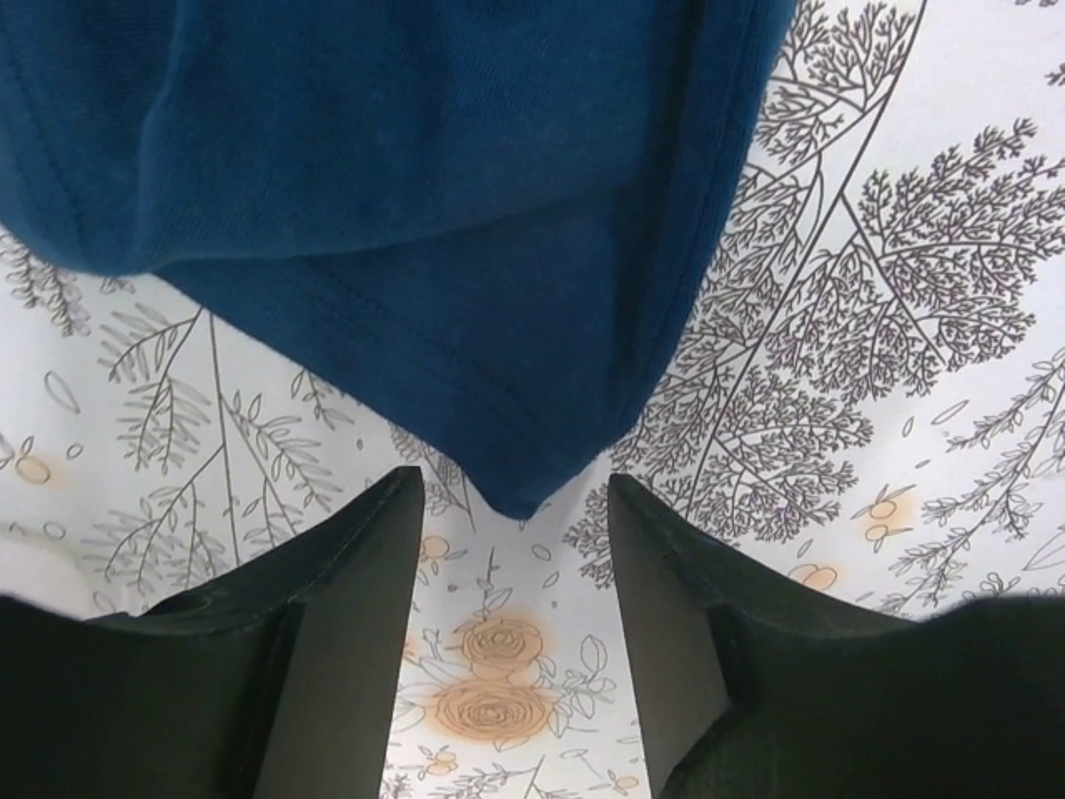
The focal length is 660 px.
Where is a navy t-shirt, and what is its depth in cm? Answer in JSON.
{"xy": [456, 203], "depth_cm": 10.8}
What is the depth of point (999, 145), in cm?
12.0
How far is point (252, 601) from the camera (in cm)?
7.4
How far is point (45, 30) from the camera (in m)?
0.10
